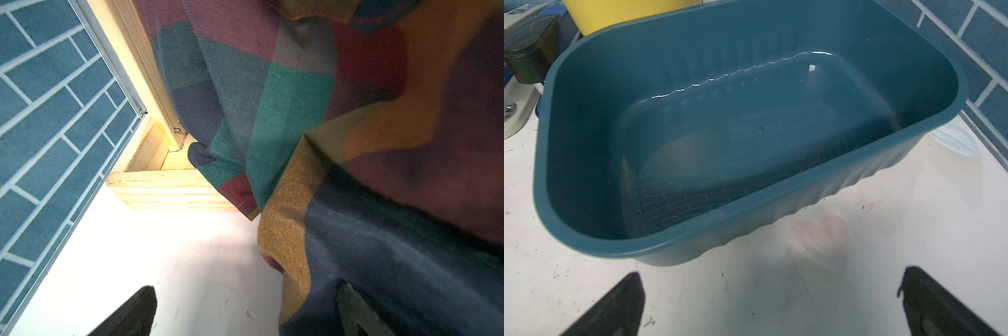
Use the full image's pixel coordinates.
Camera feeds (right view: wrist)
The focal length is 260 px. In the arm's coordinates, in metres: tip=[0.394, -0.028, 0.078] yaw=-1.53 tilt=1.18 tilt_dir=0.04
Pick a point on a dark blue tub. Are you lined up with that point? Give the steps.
Dark blue tub: pixel (752, 130)
Going straight down, the gripper lands at: (768, 313)
Error right in the picture: about -0.013 m
Error up in the picture: about 0.121 m
Picture right, in the arm's axes = (cos(yaw), sin(yaw)) = (cos(-1.53), sin(-1.53)) = (0.041, -0.999)
Picture up, in the arm's axes = (-sin(yaw), cos(yaw)) = (0.999, 0.041)
Move = error right * picture right + error up * picture up = -0.013 * (0.041, -0.999) + 0.121 * (0.999, 0.041) = (0.120, 0.018) m
Goal = tip + move = (0.394, -0.028) + (0.120, 0.018) = (0.514, -0.010) m
Distance to move = sqrt(0.120^2 + 0.018^2) = 0.121 m
Lined up (within 0.02 m)? 0.121 >= 0.02, so no
